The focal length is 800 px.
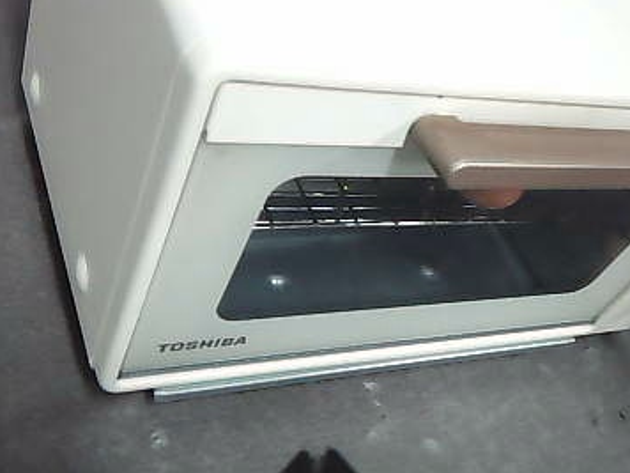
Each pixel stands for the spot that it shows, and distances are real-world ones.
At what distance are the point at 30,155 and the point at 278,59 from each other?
275 mm

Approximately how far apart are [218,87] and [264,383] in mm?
208

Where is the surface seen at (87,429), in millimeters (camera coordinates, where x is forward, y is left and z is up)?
(363, 103, -88)

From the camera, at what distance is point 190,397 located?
393 mm

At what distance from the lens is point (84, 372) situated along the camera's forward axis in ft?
1.254

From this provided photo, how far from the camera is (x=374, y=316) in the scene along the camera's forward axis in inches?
15.39

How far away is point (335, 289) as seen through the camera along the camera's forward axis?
457 millimetres

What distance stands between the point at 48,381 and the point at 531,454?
0.263m

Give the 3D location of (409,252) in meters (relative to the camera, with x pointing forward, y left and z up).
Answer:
(0.504, -0.060, -0.010)

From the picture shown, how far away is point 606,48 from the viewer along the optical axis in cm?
33.2

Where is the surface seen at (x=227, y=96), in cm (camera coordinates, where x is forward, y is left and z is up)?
(23.9, 2.6, 4.1)

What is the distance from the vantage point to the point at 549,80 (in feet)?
0.970

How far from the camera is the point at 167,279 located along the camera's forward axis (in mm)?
302

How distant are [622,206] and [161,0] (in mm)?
269

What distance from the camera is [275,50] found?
0.242 metres

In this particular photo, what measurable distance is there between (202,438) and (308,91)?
0.657 feet

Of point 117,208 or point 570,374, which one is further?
point 570,374

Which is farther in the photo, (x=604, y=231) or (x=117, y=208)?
(x=604, y=231)

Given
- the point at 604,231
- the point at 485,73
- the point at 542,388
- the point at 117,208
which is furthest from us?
the point at 542,388

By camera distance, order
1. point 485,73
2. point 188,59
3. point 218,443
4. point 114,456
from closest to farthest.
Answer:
point 188,59, point 485,73, point 114,456, point 218,443

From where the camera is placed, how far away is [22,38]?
539mm

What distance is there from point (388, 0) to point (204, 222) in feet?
0.334

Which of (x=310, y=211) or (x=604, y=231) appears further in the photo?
(x=310, y=211)
